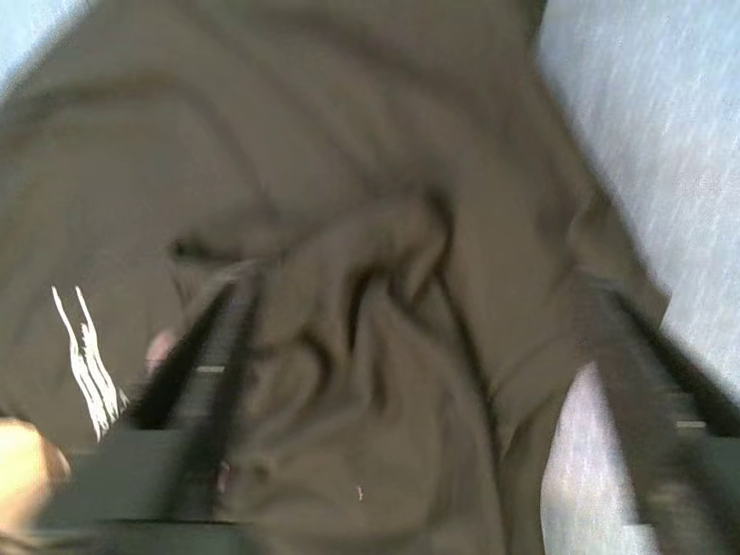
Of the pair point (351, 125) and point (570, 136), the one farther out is point (351, 125).
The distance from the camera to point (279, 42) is twenty-three centimetres.
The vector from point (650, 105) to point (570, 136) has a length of three centimetres.
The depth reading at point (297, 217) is twenty-four centimetres.
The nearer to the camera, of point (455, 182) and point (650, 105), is point (650, 105).
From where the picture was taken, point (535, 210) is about nineteen centimetres away.
